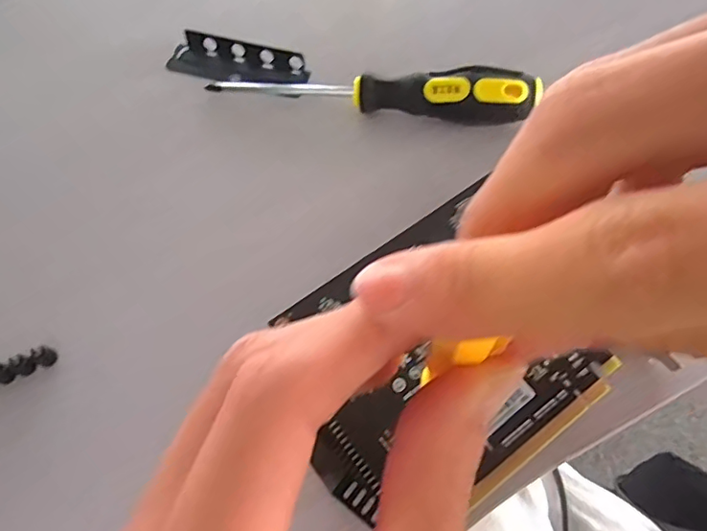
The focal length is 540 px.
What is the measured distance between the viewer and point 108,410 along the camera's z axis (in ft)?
0.84

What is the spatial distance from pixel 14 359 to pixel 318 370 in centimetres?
22.8

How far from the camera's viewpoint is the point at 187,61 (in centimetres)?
35.8

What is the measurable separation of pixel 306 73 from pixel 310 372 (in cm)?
29.8

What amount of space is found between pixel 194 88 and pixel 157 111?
0.03 meters

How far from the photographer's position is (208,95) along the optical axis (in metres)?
0.34

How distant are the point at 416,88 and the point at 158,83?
0.17 meters

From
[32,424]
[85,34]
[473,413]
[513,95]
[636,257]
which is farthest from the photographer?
[85,34]

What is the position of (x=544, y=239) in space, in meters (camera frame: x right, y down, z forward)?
(0.030, -0.004, 0.085)

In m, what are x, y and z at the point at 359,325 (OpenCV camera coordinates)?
(0.001, 0.011, 0.097)

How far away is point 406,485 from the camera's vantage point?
103mm

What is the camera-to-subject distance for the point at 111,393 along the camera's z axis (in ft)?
0.85

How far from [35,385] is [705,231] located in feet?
0.94

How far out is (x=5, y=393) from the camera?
26.2 cm

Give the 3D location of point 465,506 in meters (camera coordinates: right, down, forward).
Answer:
(0.021, 0.046, 0.103)

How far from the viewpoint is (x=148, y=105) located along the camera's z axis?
1.124 ft

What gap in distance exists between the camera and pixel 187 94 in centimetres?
34.1

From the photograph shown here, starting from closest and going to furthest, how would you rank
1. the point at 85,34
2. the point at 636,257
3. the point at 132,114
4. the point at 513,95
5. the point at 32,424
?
the point at 636,257
the point at 32,424
the point at 513,95
the point at 132,114
the point at 85,34

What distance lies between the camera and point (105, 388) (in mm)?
261

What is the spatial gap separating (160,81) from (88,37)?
0.09 metres

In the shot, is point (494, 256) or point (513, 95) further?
point (513, 95)

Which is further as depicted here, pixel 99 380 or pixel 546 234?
pixel 99 380

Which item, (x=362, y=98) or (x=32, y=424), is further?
(x=362, y=98)
